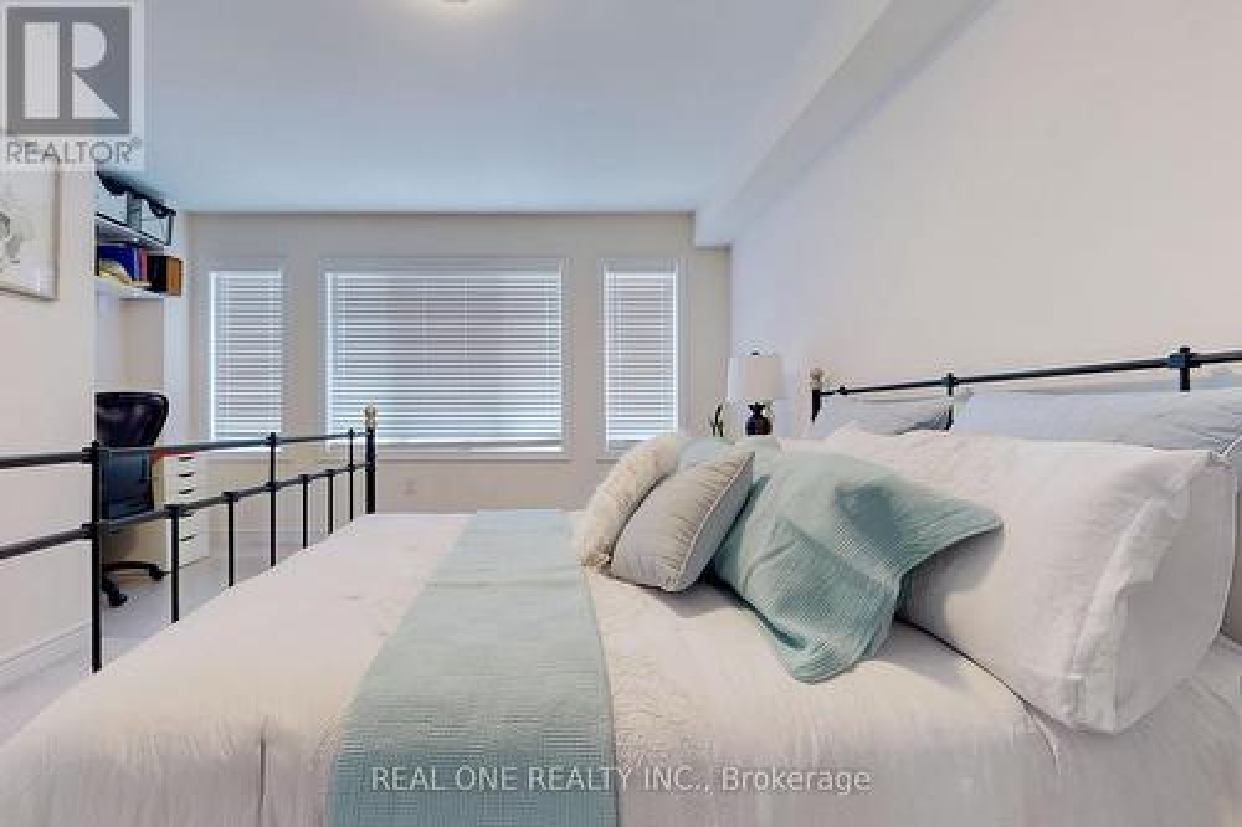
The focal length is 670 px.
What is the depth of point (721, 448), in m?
1.791
